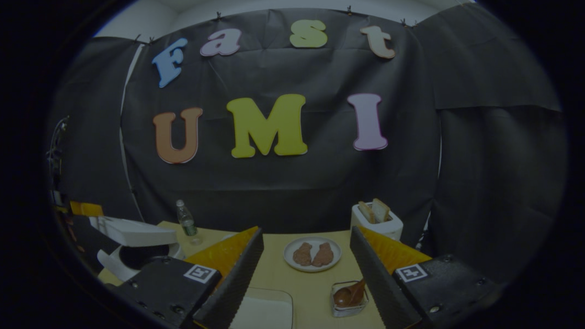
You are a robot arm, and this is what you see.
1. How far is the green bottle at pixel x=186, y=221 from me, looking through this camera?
55.3 centimeters
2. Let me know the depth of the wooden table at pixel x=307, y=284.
40.7 centimeters
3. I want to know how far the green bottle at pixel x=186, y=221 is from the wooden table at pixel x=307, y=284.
49.3 centimeters
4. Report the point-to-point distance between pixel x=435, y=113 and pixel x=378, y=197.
65.8 centimeters
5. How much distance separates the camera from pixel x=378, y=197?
81.5 centimeters
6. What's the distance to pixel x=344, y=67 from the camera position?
72.7 centimeters
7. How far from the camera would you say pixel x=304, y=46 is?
70.8 centimeters
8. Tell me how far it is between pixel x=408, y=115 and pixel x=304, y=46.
68.2 centimeters
